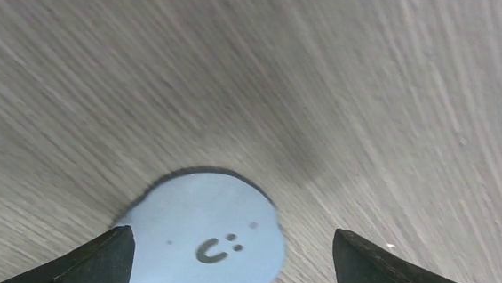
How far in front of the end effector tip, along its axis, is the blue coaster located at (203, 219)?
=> Roughly 1.4 centimetres.
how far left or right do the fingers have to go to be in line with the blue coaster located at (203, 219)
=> Best guess: 1.2 centimetres left.
